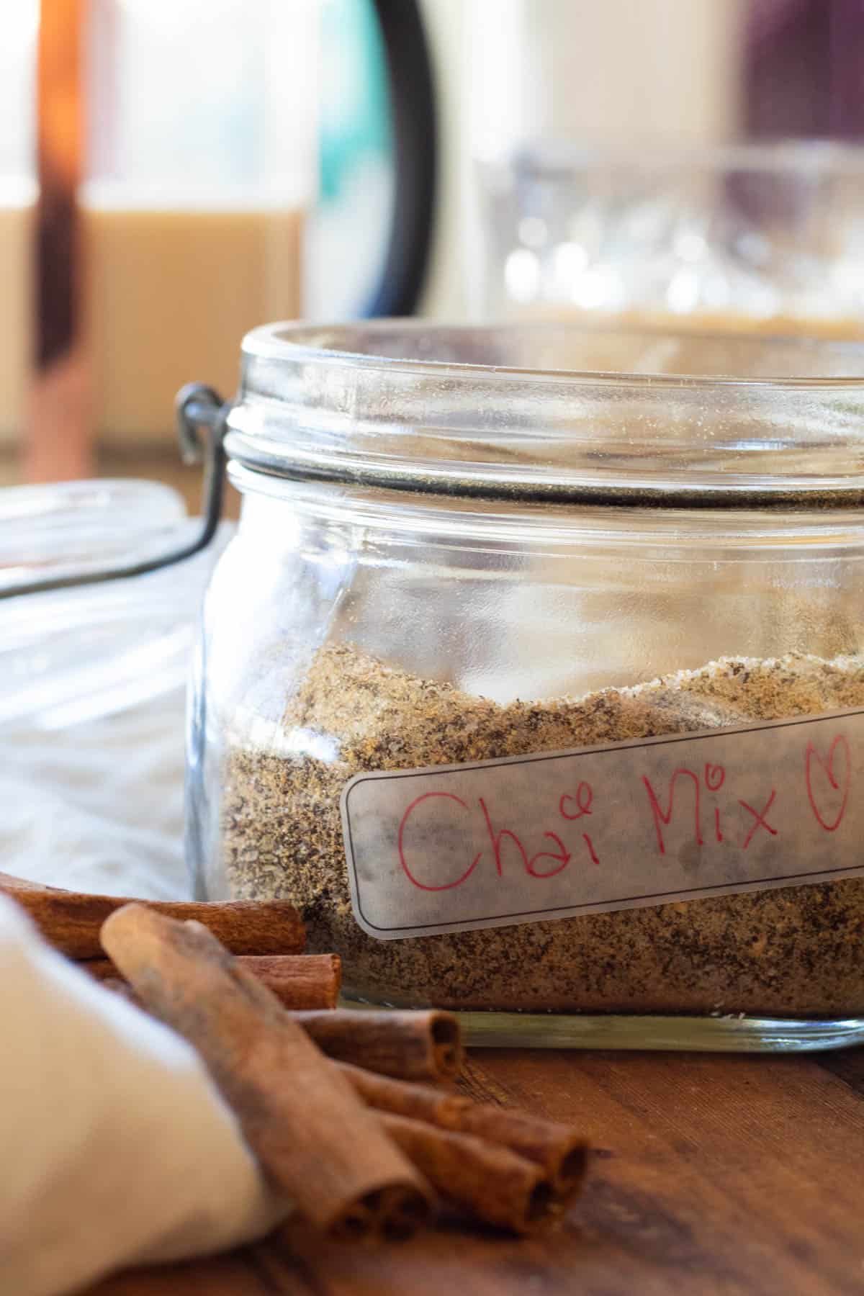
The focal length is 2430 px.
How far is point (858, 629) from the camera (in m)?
0.39
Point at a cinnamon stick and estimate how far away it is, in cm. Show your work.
Position in the image: (271, 1078)
Edges: (123, 907), (406, 1234)
Span in the image = √((406 - 123)² + (1234 - 907)²) = 432 px
Actual span ≈ 5.8 cm
Depth = focal length × actual span / span in the image = 2430 × 5.8 / 432 = 32.6 cm
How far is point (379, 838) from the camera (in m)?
0.38
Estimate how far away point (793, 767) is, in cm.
38.2
